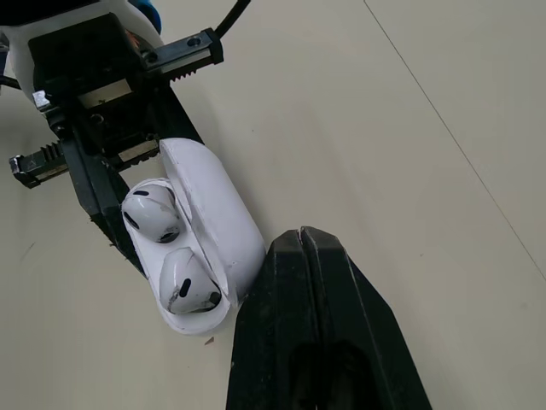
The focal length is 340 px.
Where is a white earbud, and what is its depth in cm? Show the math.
Position in the image: (188, 290)
Opposite edges: (164, 259), (199, 311)
Size in pixels = sqrt((199 - 164)^2 + (311 - 259)^2) = 63 px
Physical size ≈ 1.7 cm
Distance = focal length * physical size / size in pixels = 340 * 1.7 / 63 = 9.2 cm
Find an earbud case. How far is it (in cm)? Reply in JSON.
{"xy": [223, 235], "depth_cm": 8.1}
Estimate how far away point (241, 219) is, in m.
0.085
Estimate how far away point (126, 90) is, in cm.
13.0
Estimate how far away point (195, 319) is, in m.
0.093
